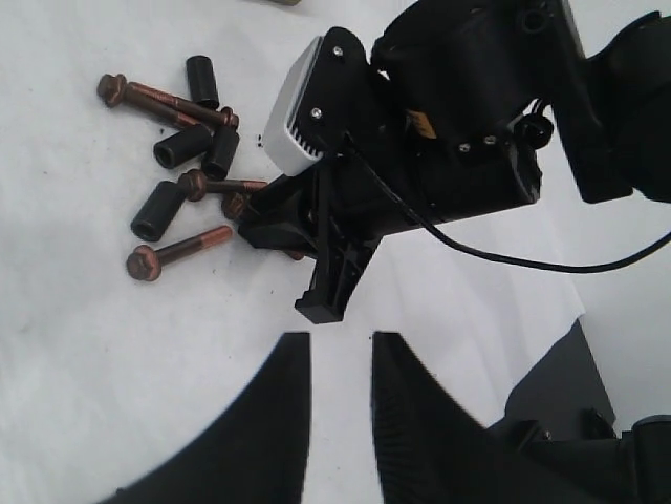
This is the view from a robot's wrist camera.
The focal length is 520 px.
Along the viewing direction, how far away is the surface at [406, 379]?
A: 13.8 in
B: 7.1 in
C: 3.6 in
C
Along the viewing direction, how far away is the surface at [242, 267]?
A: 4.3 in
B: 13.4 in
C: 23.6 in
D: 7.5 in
B
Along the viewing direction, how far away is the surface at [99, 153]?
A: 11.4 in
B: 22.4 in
A
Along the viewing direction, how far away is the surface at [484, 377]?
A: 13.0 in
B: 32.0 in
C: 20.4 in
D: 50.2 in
C
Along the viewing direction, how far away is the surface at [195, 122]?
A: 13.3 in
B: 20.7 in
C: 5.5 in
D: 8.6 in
A
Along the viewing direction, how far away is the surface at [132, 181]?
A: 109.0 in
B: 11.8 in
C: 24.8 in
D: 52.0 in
B
